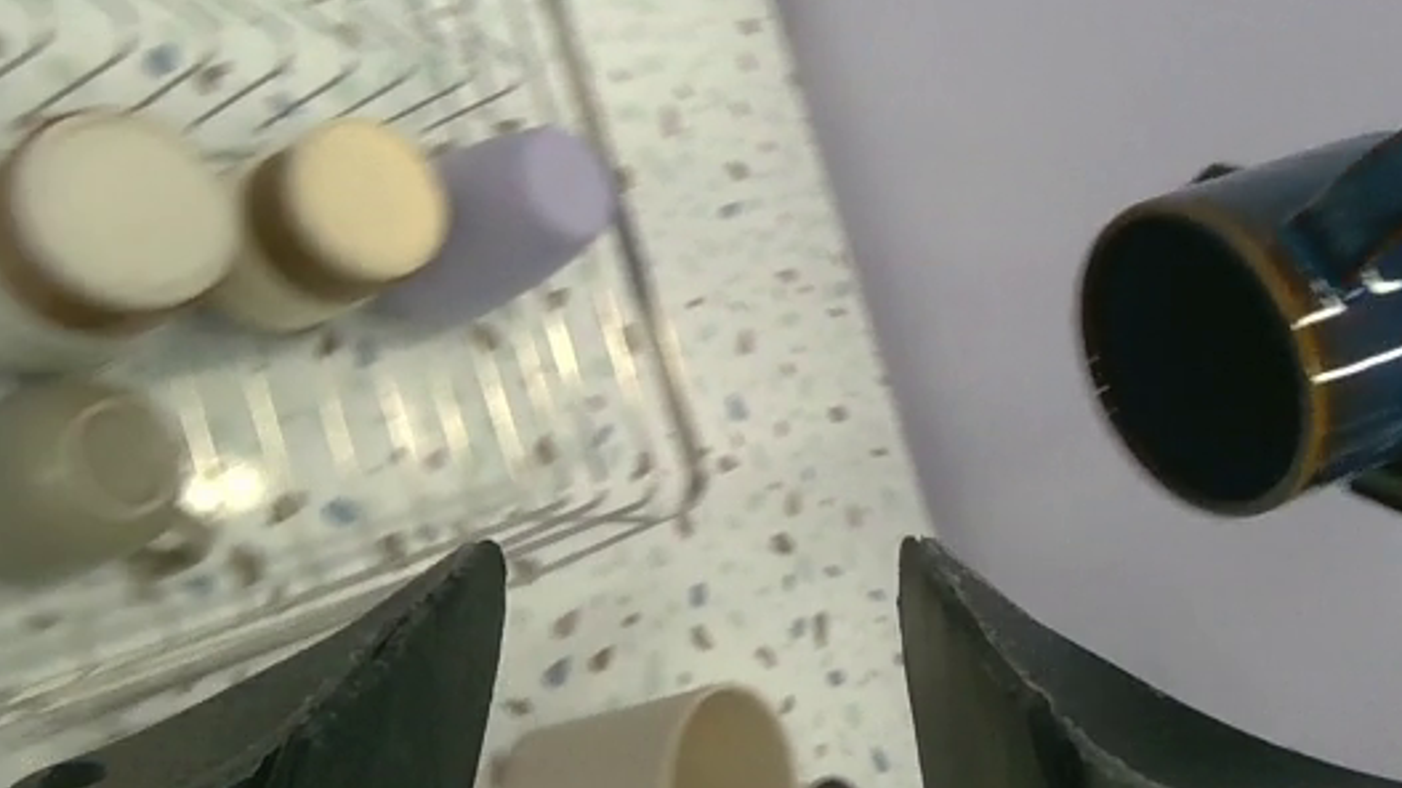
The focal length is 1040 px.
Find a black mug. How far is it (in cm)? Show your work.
Position in the image: (1291, 334)
Edges: (1286, 158), (1361, 471)
Size in pixels = sqrt((1361 - 1286)^2 + (471 - 158)^2) = 322 px
Physical size ≈ 5.6 cm
Depth = focal length * physical size / size in pixels = 1040 * 5.6 / 322 = 18.1 cm
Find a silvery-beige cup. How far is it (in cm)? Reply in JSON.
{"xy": [581, 786], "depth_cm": 45.8}
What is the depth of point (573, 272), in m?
0.63
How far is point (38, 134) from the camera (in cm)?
31.1
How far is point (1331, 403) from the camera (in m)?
0.17
